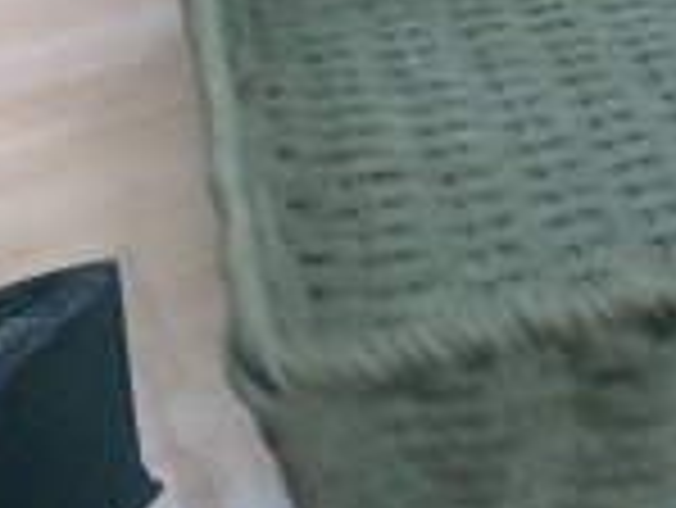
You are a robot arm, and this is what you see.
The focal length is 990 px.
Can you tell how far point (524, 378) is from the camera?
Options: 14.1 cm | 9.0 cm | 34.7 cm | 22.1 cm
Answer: 14.1 cm
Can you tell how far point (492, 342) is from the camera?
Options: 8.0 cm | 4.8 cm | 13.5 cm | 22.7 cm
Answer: 13.5 cm
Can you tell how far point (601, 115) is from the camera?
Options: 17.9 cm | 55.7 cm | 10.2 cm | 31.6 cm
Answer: 31.6 cm
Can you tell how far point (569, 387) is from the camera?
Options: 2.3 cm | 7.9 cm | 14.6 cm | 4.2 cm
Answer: 14.6 cm
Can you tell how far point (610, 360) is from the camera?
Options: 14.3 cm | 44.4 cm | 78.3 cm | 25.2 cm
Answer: 14.3 cm
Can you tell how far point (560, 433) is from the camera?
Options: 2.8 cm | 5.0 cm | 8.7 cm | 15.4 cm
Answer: 15.4 cm
